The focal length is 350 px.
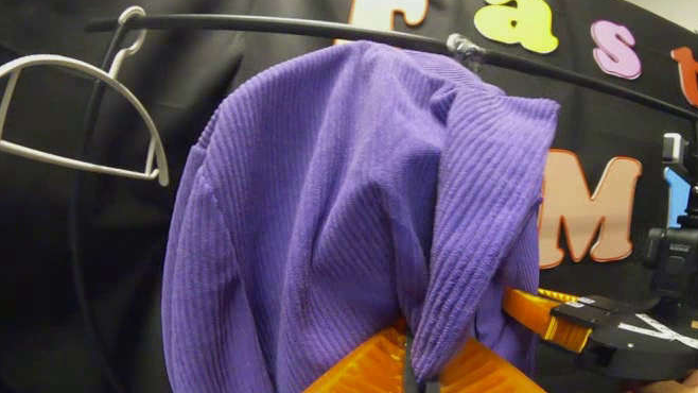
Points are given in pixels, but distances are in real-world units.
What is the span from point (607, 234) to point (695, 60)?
2.724 feet

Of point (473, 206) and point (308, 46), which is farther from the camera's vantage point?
point (308, 46)

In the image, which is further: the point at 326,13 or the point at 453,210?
the point at 326,13

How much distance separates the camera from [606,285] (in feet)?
1.864

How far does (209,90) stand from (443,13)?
55.9 cm

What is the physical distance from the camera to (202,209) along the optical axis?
0.131 metres

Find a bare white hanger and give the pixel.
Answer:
(57,118)

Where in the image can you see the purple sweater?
(338, 219)

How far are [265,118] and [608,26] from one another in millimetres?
1024

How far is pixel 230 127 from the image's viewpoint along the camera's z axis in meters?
0.136

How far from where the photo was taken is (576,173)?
1.842 feet

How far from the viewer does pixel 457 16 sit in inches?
25.90

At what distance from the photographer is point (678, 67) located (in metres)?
0.582

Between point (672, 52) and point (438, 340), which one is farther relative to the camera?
point (672, 52)

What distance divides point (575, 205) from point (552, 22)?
54.0 centimetres

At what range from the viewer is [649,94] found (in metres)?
0.587

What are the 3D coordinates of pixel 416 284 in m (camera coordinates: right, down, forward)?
(0.023, 0.036, 0.117)

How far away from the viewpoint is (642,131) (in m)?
0.568

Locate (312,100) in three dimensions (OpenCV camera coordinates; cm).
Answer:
(-1.8, -4.9, 14.9)

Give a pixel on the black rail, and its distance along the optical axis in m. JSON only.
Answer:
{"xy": [275, 26], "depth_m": 0.267}
